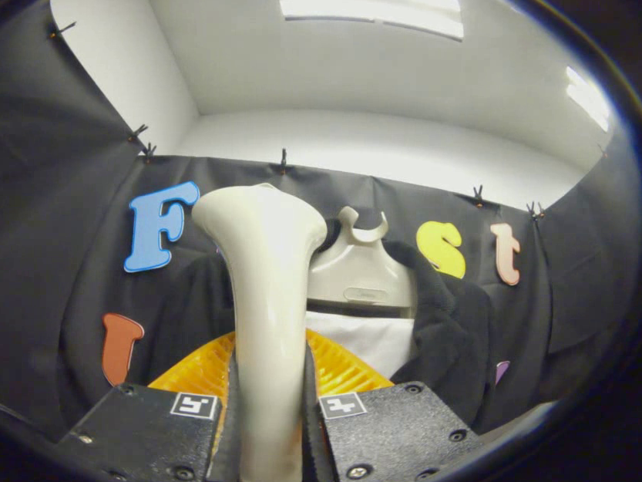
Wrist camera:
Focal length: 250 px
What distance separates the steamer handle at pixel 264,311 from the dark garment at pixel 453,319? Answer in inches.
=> 8.1
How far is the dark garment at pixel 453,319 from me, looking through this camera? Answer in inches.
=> 8.6
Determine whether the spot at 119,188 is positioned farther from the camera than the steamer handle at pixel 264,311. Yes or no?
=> yes
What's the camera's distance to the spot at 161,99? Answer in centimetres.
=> 111.7
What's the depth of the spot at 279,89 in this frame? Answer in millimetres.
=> 1474
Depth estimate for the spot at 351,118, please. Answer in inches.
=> 60.0
